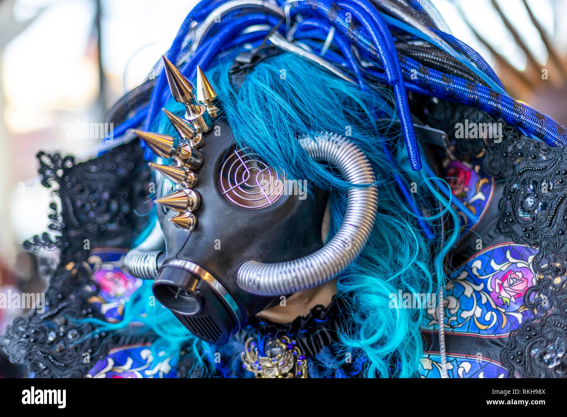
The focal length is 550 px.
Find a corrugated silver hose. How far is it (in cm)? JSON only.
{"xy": [339, 242], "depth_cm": 54.3}
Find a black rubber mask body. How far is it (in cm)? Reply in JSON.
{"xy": [231, 239], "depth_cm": 55.5}
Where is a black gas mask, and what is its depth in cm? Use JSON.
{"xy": [240, 220], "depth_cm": 55.9}
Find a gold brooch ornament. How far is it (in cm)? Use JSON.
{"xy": [275, 360], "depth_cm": 63.4}
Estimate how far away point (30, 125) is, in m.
0.88
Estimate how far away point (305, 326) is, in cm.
63.7
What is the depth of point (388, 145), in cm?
63.4
